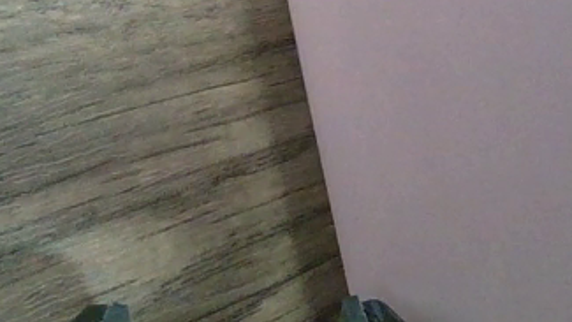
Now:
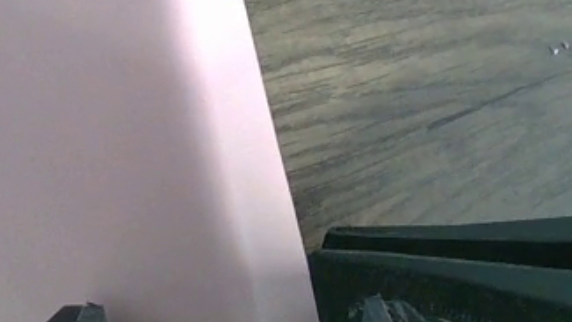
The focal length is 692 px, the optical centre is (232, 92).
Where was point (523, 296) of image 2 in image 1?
out of view
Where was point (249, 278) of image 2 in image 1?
out of view
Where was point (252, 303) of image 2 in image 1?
out of view
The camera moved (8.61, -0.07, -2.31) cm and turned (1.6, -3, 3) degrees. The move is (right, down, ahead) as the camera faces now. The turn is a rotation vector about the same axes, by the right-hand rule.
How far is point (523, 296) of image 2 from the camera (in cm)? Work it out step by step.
Same point in image 1: out of view, so can't triangulate
Depth by eye ≈ 13.8 cm
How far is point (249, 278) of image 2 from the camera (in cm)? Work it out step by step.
Same point in image 1: out of view, so can't triangulate
Depth by eye ≈ 8.3 cm
